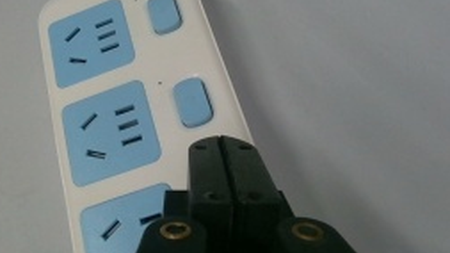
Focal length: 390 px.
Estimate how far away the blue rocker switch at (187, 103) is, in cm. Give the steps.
Actual span ≈ 1.2 cm
Endpoints: (176, 107), (209, 98)
Span in pixels = √((209 - 176)² + (107 - 98)²) = 34 px
Depth = focal length × actual span / span in pixels = 390 × 1.2 / 34 = 13.8 cm
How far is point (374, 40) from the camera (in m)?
0.162
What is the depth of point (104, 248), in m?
0.127
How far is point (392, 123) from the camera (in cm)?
14.9
